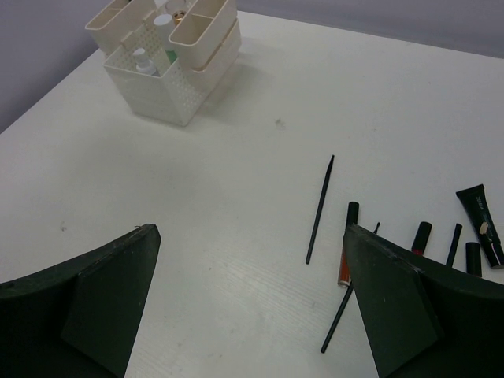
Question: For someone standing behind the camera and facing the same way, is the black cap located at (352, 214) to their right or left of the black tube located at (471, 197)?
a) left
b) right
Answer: a)

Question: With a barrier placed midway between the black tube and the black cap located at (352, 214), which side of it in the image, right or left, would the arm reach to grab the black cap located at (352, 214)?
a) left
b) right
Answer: a)

